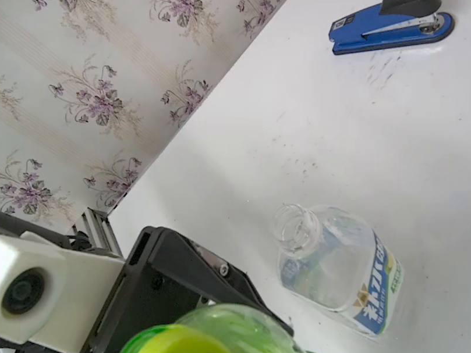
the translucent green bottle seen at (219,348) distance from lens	10.7 cm
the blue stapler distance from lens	48.4 cm
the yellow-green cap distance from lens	10.0 cm
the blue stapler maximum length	13.5 cm
